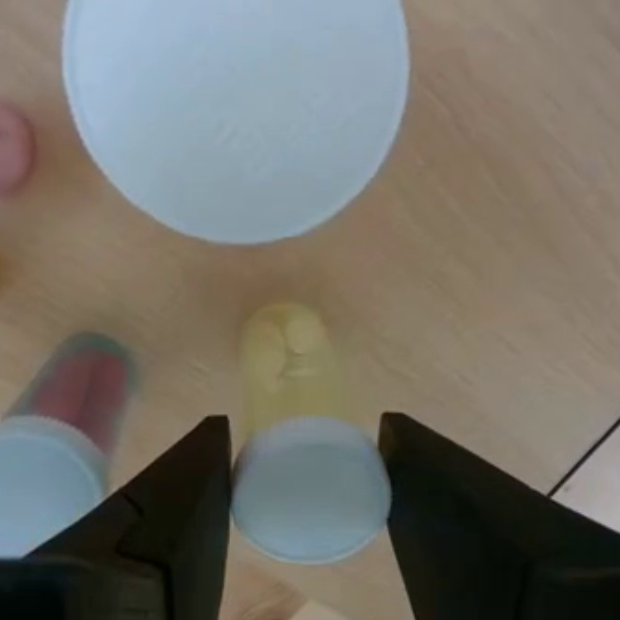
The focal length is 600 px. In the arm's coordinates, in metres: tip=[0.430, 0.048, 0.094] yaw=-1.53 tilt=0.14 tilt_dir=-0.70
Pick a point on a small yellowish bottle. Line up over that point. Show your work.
Small yellowish bottle: at (287, 361)
Where the gripper would land: (303, 443)
Offset right in the picture ≈ -0.001 m
Offset up in the picture ≈ 0.011 m
Picture right, in the arm's axes = (cos(yaw), sin(yaw)) = (cos(-1.53), sin(-1.53)) = (0.041, -0.999)
Picture up, in the arm's axes = (-sin(yaw), cos(yaw)) = (0.999, 0.041)
Move = offset right × picture right + offset up × picture up = -0.001 × (0.041, -0.999) + 0.011 × (0.999, 0.041) = (0.011, 0.001) m
Target = tip + move = (0.430, 0.048) + (0.011, 0.001) = (0.441, 0.049) m
Length of the move = √(0.011² + 0.001²) = 0.011 m
Already lined up (within 0.02 m)? 0.011 < 0.02, so yes
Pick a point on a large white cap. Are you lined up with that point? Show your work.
Large white cap: at (234, 102)
Where the gripper would land: (303, 443)
Offset right in the picture ≈ -0.013 m
Offset up in the picture ≈ 0.057 m
Picture right, in the arm's axes = (cos(yaw), sin(yaw)) = (cos(-1.53), sin(-1.53)) = (0.041, -0.999)
Picture up, in the arm's axes = (-sin(yaw), cos(yaw)) = (0.999, 0.041)
Move = offset right × picture right + offset up × picture up = -0.013 × (0.041, -0.999) + 0.057 × (0.999, 0.041) = (0.056, 0.015) m
Target = tip + move = (0.430, 0.048) + (0.056, 0.015) = (0.486, 0.063) m
Length of the move = √(0.056² + 0.015²) = 0.058 m
Lined up (within 0.02 m)? 0.058 ≥ 0.02, so no
